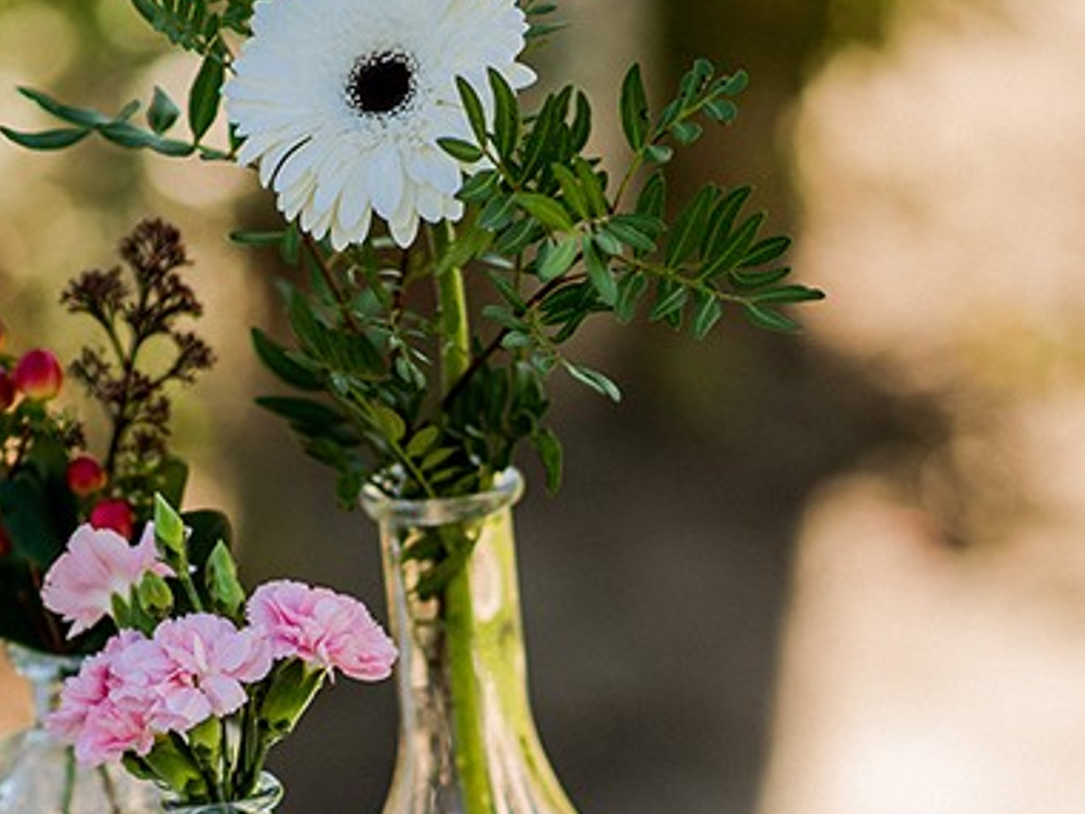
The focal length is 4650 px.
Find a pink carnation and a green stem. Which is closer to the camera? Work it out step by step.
Pink carnation: at (321, 629), depth ≈ 128.7 cm
Green stem: at (478, 758), depth ≈ 142.1 cm
Comparison: 128.7 < 142.1
Closer to the camera: pink carnation
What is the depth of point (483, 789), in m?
1.422
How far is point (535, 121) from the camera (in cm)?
130.4
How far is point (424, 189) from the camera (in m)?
1.299
